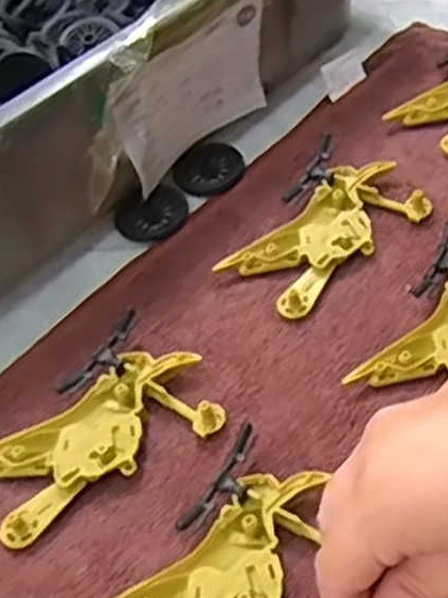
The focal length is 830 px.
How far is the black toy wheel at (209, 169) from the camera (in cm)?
45.4
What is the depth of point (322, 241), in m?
0.41
